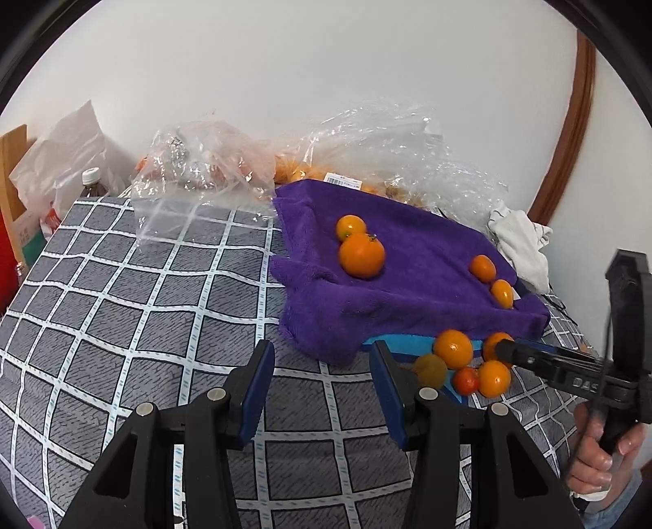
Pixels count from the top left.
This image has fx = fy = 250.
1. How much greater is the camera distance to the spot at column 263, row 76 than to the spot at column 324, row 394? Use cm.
Around 17.4 centimeters
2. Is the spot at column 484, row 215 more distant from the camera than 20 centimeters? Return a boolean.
True
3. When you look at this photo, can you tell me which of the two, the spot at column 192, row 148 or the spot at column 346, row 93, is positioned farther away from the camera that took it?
The spot at column 346, row 93
